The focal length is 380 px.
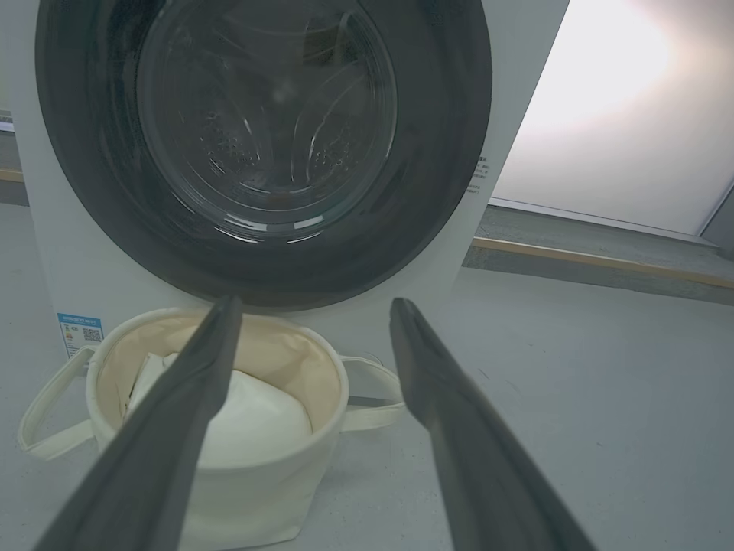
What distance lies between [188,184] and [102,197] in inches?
4.25

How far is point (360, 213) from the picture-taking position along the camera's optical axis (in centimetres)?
51.4

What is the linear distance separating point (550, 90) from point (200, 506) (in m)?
1.595

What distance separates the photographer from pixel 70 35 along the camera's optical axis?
32.9 cm

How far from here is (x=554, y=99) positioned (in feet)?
4.713

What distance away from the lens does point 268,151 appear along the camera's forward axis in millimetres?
494

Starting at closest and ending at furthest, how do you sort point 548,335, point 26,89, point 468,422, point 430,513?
point 468,422 < point 26,89 < point 430,513 < point 548,335

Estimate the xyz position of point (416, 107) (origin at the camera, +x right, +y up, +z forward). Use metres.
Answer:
(0.055, 0.191, 0.435)

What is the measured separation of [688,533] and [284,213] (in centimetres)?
88.6

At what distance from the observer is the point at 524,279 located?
1.388 metres

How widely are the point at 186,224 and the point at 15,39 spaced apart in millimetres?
265

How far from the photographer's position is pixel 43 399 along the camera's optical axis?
42.6 cm

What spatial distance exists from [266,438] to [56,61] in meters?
0.515

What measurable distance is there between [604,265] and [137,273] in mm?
1550

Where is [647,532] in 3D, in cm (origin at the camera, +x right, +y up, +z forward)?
(47.6, -43.7, 67.4)

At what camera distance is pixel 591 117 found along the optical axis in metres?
1.502

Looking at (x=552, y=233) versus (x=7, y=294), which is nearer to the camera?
(x=7, y=294)

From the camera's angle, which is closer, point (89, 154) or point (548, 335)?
point (89, 154)

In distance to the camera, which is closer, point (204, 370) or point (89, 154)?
point (204, 370)

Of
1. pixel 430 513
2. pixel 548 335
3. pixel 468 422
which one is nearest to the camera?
pixel 468 422

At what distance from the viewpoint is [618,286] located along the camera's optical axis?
1.551 meters

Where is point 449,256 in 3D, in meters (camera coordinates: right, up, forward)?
(0.117, 0.027, 0.569)

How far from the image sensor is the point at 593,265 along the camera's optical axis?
1.482m
